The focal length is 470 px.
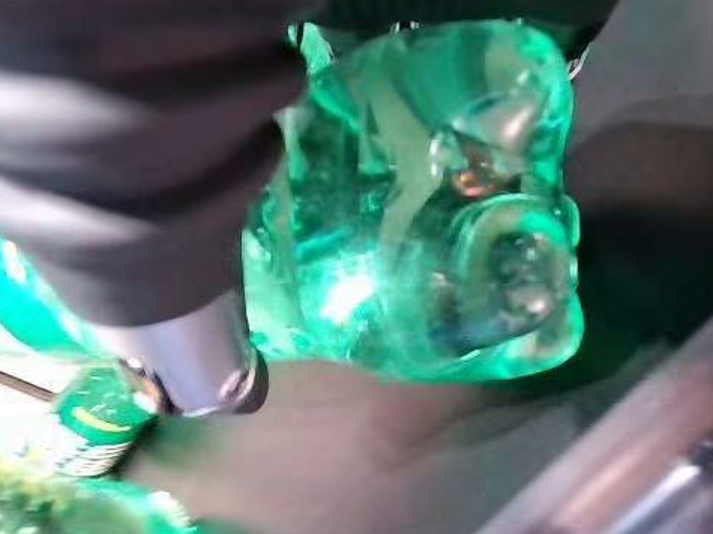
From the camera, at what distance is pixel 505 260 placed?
90 mm

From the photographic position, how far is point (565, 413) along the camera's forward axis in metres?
0.150

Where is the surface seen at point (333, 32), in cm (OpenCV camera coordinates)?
(-0.5, -4.9, 10.2)

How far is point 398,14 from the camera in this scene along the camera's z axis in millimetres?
77

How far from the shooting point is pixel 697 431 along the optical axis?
0.429ft

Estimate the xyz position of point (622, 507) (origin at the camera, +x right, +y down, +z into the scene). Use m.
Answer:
(0.078, 0.071, 0.136)

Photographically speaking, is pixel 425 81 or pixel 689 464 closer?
pixel 425 81

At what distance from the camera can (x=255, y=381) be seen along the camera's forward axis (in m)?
0.102

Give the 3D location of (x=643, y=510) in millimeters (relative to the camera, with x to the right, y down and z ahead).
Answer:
(82, 70, 133)

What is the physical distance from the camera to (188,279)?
0.070 meters

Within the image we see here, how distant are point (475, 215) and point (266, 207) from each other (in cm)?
4.5

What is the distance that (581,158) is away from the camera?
0.550ft

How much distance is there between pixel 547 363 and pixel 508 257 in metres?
0.028

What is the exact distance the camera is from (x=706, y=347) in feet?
0.437

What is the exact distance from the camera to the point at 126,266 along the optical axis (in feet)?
0.204

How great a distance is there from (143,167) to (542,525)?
15.5 cm

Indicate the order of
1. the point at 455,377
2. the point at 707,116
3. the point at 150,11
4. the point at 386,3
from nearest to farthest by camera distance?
the point at 150,11 < the point at 386,3 < the point at 455,377 < the point at 707,116

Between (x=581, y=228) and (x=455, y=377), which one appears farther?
(x=581, y=228)

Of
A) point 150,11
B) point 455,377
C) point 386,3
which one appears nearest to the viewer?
point 150,11

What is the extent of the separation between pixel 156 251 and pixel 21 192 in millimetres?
15

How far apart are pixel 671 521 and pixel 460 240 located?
4.26 inches

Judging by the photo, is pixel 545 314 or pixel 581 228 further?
pixel 581 228
